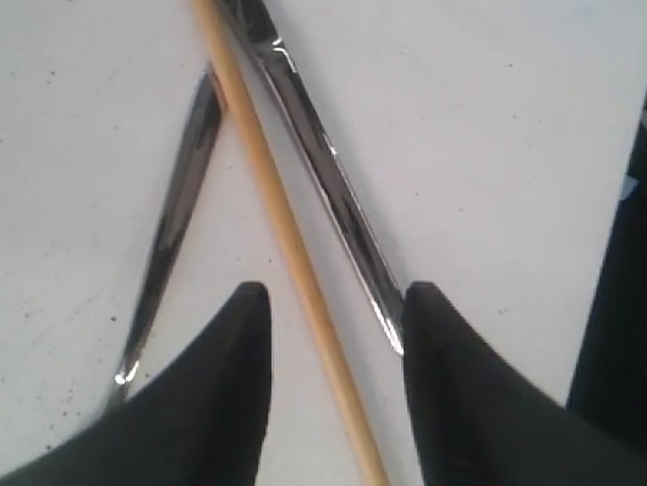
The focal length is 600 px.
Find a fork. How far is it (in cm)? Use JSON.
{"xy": [179, 205], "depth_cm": 17.4}
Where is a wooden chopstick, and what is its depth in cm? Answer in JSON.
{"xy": [261, 162], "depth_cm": 18.3}
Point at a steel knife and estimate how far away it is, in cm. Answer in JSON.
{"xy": [306, 131], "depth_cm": 19.0}
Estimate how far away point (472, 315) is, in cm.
21.1
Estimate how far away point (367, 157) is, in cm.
19.8
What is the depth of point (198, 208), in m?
0.176
